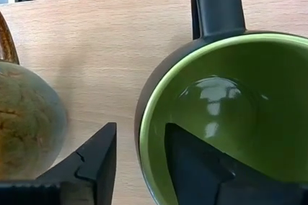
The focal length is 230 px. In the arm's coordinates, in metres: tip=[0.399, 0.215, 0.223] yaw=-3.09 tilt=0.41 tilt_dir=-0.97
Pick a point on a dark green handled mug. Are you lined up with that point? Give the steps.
Dark green handled mug: at (237, 128)
Going straight down, the gripper lands at: (145, 134)
Offset right in the picture ≈ 0.051 m
Offset up in the picture ≈ -0.002 m
Picture right, in the arm's axes = (cos(yaw), sin(yaw)) = (cos(-3.09), sin(-3.09)) = (-0.999, -0.052)
Picture up, in the arm's axes = (-sin(yaw), cos(yaw)) = (0.052, -0.999)
Move = offset right × picture right + offset up × picture up = 0.051 × (-0.999, -0.052) + (-0.002) × (0.052, -0.999) = (-0.051, -0.001) m
Target = tip + move = (0.399, 0.215) + (-0.051, -0.001) = (0.348, 0.214) m
Length of the move = √((-0.051)² + (-0.001)²) = 0.051 m
Lined up (within 0.02 m)? 0.051 ≥ 0.02, so no
